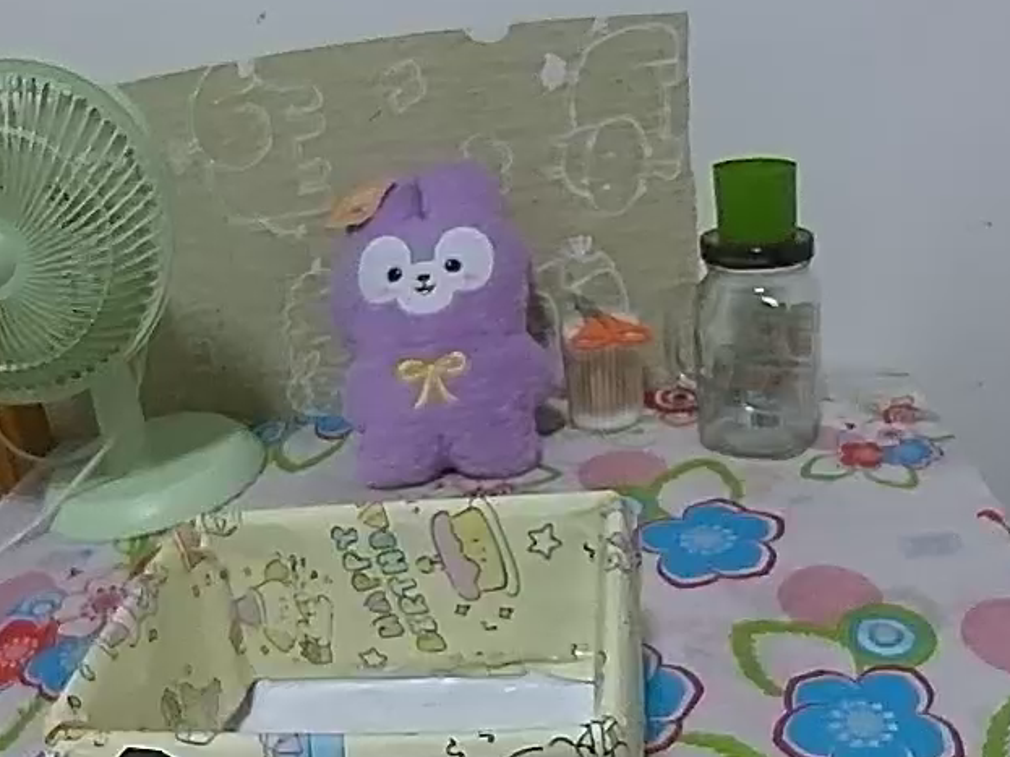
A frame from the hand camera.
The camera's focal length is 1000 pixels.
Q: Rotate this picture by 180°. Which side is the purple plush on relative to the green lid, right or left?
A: right
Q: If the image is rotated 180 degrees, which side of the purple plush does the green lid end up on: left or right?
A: left
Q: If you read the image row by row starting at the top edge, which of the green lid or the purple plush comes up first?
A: the green lid
